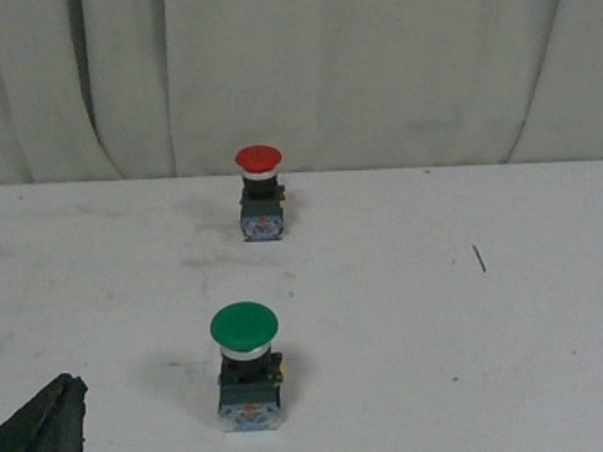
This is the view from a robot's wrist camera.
Please tell me the depth of point (128, 88) as seen from the camera. Give it in meters. Number only.
0.639
Say whether point (596, 22) sits closer to the lens than point (110, 363) does. (yes/no)
No.
How much farther than point (78, 422) is point (122, 381) from the camera in meters? Number only.
0.375
Is distance camera to point (372, 137) smaller than 1 m? (yes/no)
Yes.
What is the distance between the camera and point (465, 293) in meters? Number only.
0.547
Compute the norm of the vector from point (465, 293) to point (110, 363). Give it in meters. Number only.
0.266
